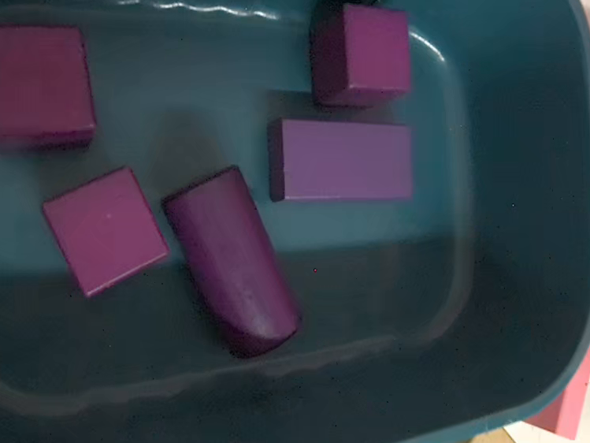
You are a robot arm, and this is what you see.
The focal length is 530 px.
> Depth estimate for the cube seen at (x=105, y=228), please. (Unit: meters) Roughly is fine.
0.16 meters
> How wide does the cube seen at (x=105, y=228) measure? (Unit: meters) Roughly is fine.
0.03 meters
